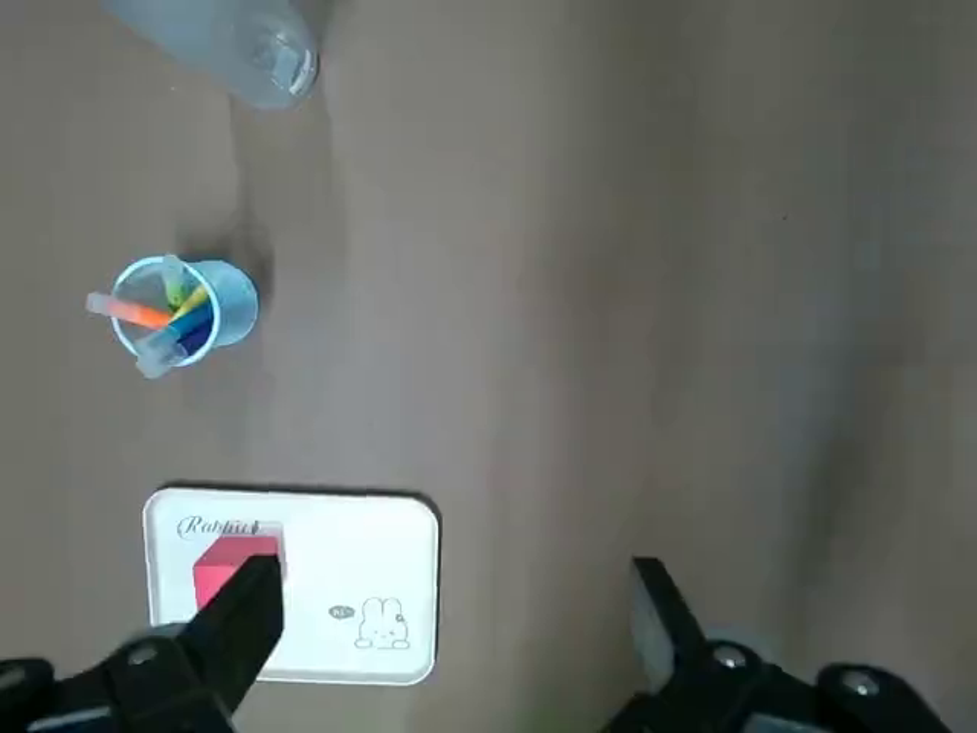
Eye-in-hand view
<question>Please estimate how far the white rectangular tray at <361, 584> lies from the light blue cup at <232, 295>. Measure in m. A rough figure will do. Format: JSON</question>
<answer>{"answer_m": 0.33}</answer>
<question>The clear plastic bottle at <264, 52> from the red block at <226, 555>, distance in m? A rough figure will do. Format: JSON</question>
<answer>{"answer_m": 0.46}</answer>
